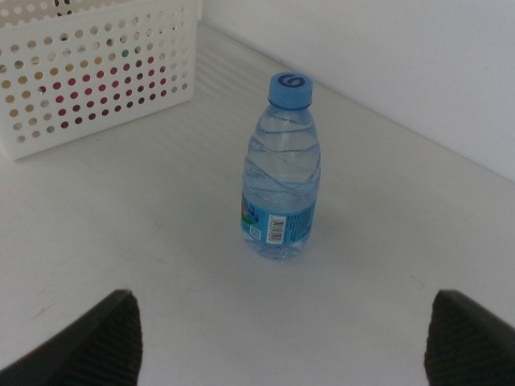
Determine whether the bottle is within 0.1 meters of the end-effector fingertips. Write 1 for yes and 0 for no.
=> 0
